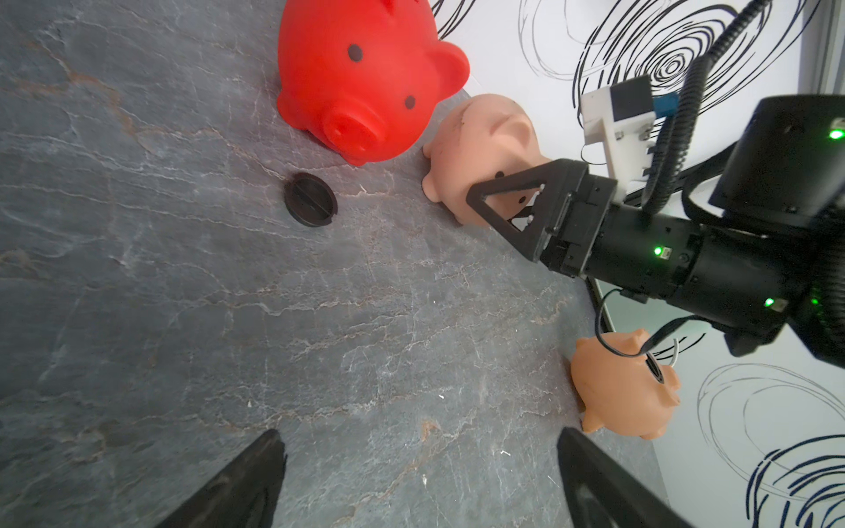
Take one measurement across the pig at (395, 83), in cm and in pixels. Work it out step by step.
Physical size ≈ 10.9 cm
Endpoints: (281, 83), (464, 83)
Size in pixels = 464 − 281 = 183 px
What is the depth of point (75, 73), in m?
0.134
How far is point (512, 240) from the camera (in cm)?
22.4
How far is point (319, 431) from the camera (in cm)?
16.1
